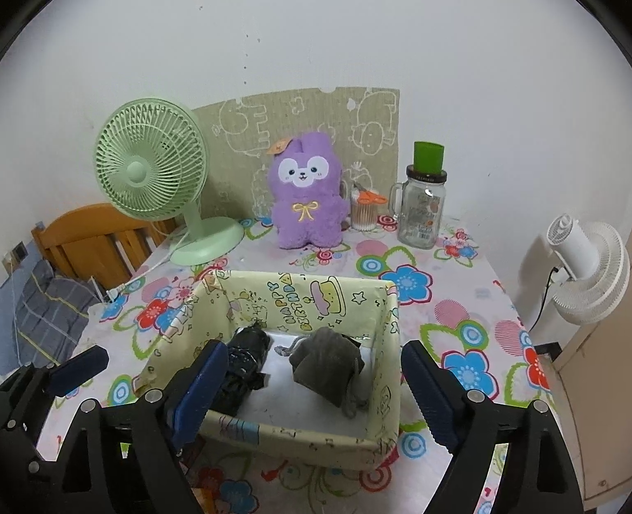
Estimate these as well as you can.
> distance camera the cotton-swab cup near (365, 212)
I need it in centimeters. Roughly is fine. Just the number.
48
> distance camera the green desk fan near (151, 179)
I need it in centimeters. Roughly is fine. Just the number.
31
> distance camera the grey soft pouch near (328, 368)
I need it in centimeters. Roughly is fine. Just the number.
20
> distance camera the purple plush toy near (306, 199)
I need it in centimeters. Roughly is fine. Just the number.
42
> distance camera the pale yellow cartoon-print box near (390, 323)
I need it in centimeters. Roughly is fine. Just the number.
19
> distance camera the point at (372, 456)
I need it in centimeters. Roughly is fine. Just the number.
11
